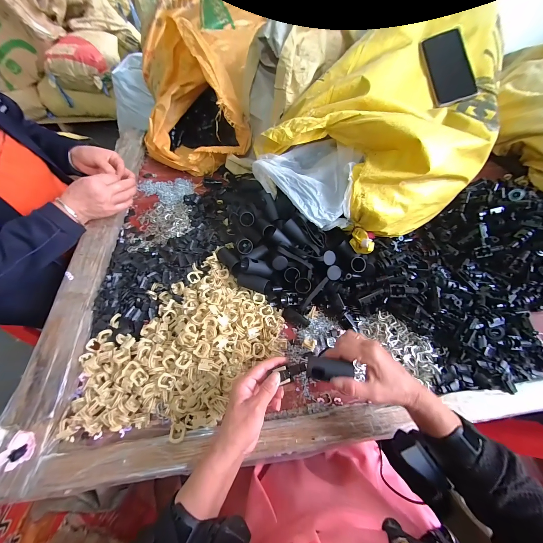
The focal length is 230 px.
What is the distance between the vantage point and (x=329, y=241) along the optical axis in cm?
60.3

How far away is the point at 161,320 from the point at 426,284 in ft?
1.67

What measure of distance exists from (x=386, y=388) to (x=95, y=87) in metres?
2.42

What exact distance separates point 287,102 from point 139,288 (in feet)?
1.67

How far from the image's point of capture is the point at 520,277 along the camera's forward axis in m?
0.51

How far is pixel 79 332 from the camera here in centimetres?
41.6

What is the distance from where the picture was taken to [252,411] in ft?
0.91

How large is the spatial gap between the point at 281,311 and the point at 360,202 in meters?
0.27

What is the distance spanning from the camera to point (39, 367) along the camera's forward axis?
1.256 feet

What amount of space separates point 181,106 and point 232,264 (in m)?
0.59

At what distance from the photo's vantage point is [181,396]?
0.36 metres

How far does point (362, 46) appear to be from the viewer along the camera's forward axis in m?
0.50

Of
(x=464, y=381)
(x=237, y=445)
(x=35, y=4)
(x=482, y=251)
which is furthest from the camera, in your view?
(x=35, y=4)

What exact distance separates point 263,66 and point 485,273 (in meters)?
0.73

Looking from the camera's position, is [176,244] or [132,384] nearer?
[132,384]

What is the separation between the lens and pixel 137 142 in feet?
2.37

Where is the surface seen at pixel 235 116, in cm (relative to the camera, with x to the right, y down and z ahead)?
(-9.4, -40.6, 61.3)

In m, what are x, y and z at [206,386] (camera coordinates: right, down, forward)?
(-0.105, 0.185, 0.379)

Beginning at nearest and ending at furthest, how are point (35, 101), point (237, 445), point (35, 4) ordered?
point (237, 445) → point (35, 4) → point (35, 101)

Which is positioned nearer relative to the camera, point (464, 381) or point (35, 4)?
point (464, 381)

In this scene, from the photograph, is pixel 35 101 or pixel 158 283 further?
pixel 35 101

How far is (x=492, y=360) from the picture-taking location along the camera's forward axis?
0.42 m

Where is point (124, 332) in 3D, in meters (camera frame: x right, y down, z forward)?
(-0.277, 0.114, 0.440)
